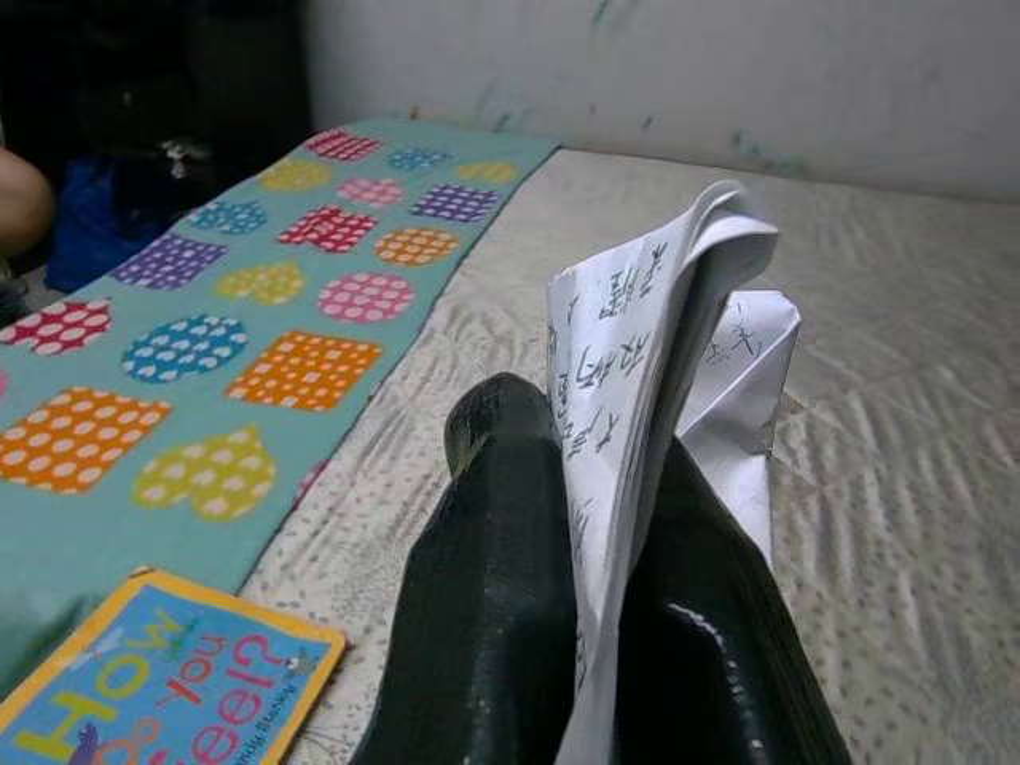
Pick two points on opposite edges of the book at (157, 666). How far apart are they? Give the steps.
Real span ≈ 19.4 cm
Edge pixels: (39, 666), (333, 666)
Span in pixels = 333 − 39 = 294 px
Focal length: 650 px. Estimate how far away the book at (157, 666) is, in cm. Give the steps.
Depth = focal length × real span / span in pixels = 650 × 19.4 / 294 = 42.9 cm
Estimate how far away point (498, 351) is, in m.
0.775
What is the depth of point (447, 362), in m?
0.754
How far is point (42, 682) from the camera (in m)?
0.426
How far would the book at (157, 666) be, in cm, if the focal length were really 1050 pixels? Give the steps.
Depth = focal length × real span / span in pixels = 1050 × 19.4 / 294 = 69.3 cm
